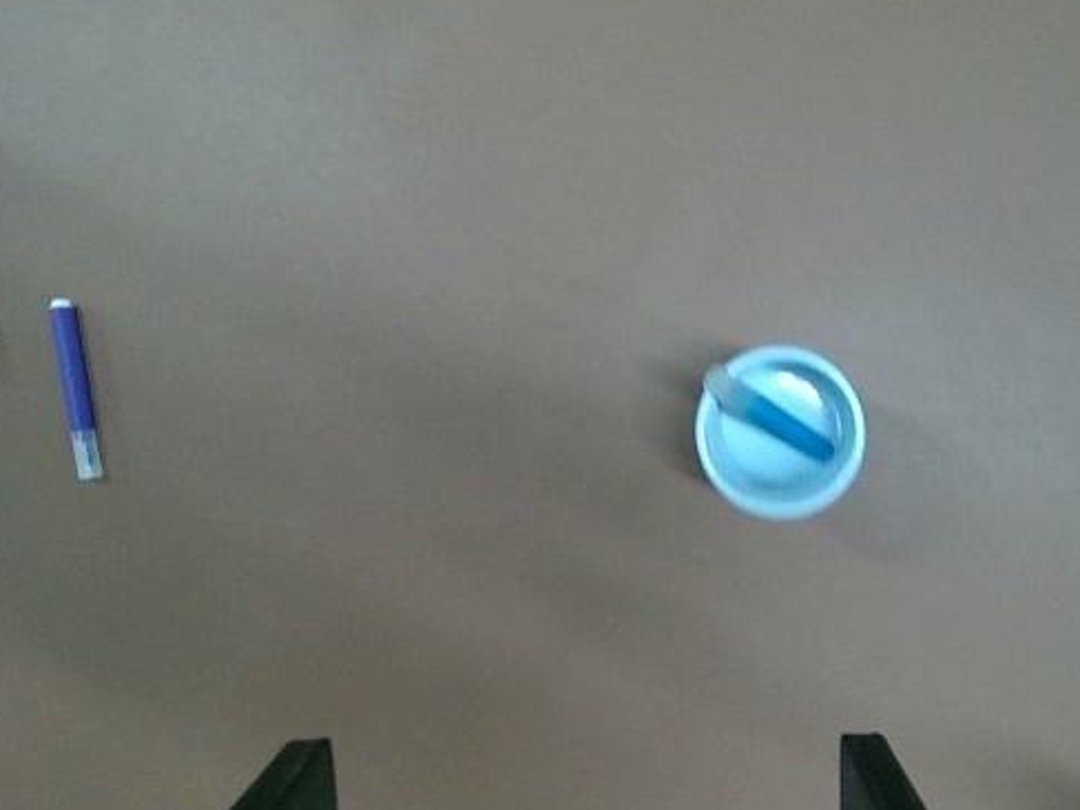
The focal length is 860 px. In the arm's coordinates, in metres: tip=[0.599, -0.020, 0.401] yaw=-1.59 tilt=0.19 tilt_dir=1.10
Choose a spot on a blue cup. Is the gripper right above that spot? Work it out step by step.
Blue cup: at (746, 485)
Spot straight below the gripper: (727, 505)
Offset right in the image ≈ 0.015 m
Offset up in the image ≈ 0.018 m
Image right, in the arm's axes = (cos(yaw), sin(yaw)) = (cos(-1.59), sin(-1.59)) = (-0.019, -1.000)
Image up, in the arm's axes = (-sin(yaw), cos(yaw)) = (1.000, -0.019)
Move = offset right · image right + offset up · image up = 0.015 · (-0.019, -1.000) + 0.018 · (1.000, -0.019) = (0.018, -0.015) m
Goal = tip + move = (0.599, -0.020) + (0.018, -0.015) = (0.617, -0.035) m
Length of the move = √(0.018² + (-0.015)²) = 0.023 m
Lined up (within 0.02 m)? 0.023 ≥ 0.02, so no
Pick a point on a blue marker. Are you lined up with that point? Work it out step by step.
Blue marker: at (780, 419)
Spot straight below the gripper: (727, 505)
Offset right in the image ≈ 0.035 m
Offset up in the image ≈ 0.058 m
Image right, in the arm's axes = (cos(yaw), sin(yaw)) = (cos(-1.59), sin(-1.59)) = (-0.019, -1.000)
Image up, in the arm's axes = (-sin(yaw), cos(yaw)) = (1.000, -0.019)
Move = offset right · image right + offset up · image up = 0.035 · (-0.019, -1.000) + 0.058 · (1.000, -0.019) = (0.057, -0.036) m
Goal = tip + move = (0.599, -0.020) + (0.057, -0.036) = (0.656, -0.056) m
Length of the move = √(0.057² + (-0.036)²) = 0.067 m
Lined up (within 0.02 m)? 0.067 ≥ 0.02, so no
